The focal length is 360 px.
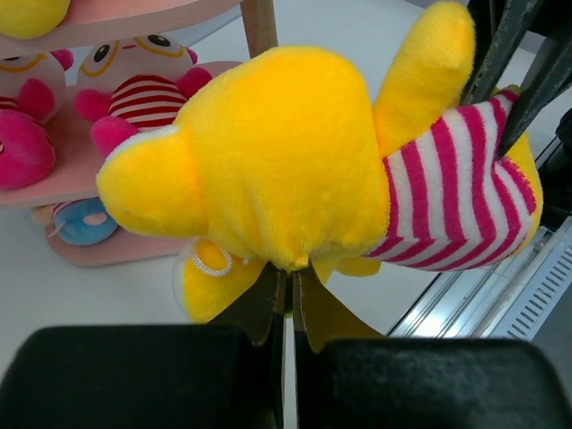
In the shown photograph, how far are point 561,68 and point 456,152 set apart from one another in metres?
0.04

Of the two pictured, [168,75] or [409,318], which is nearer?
[168,75]

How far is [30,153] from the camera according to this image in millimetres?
351

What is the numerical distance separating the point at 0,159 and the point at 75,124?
8.7cm

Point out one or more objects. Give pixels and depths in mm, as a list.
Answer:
- blue toy [79, 221]: 488 mm
- edge pink toy [20, 133]: 336 mm
- striped pink toy [139, 96]: 344 mm

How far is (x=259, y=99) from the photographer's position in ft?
0.38

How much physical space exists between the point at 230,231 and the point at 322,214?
32 mm

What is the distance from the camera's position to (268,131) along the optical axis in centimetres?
11.3

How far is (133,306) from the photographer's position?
0.51m

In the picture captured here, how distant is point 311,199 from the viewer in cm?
11.8

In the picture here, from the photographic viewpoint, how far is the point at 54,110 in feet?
1.32

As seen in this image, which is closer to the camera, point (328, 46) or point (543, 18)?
point (543, 18)

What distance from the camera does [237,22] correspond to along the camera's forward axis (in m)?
0.85

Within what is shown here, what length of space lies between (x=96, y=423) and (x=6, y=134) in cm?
39.6

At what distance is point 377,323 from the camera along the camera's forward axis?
18.49 inches

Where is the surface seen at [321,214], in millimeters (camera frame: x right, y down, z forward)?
(12, 0, 121)

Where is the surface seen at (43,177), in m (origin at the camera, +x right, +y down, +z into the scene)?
(-0.260, -0.039, 0.385)

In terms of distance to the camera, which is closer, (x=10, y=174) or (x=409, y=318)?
(x=10, y=174)
